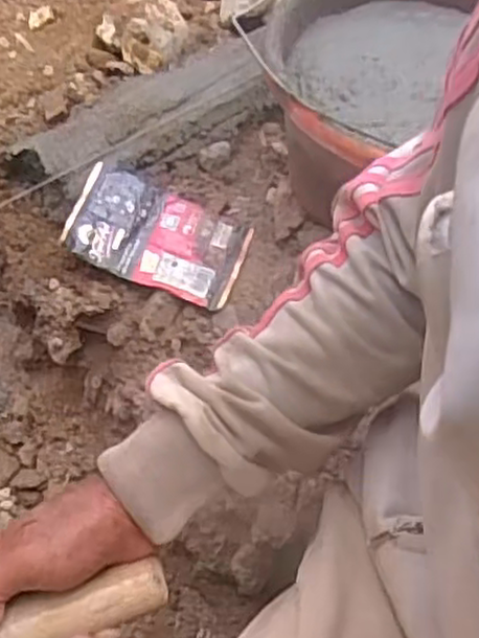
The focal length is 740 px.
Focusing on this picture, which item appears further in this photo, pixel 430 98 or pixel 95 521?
pixel 430 98

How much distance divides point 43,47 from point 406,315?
0.573 meters

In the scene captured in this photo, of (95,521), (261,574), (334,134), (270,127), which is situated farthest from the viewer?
(270,127)

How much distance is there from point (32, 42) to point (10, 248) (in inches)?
10.56

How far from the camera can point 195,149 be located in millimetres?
736

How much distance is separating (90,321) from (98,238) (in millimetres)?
76

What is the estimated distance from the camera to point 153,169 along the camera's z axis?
2.360 ft

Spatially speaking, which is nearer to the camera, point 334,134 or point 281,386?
point 281,386

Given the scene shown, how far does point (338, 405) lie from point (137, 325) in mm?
271

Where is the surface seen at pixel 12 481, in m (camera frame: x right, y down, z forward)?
(-0.227, 0.161, 0.731)

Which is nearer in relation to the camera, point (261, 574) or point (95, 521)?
point (95, 521)

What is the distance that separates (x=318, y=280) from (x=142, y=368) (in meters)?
0.283

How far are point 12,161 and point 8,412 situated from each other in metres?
0.255

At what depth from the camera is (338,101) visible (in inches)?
23.10

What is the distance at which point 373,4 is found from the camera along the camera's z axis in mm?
657

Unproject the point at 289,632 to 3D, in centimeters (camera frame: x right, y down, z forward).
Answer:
(2.3, 15.0, 37.0)

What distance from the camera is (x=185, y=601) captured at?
686mm

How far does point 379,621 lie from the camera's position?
37.7cm

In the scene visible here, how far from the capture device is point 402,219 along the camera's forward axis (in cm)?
39.8

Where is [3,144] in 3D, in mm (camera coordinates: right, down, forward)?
(-238, -176, 723)

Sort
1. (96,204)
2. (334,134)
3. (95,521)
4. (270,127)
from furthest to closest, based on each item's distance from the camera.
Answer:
(270,127)
(96,204)
(334,134)
(95,521)

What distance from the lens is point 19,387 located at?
0.756 metres

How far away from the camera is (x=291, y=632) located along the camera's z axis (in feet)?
1.209
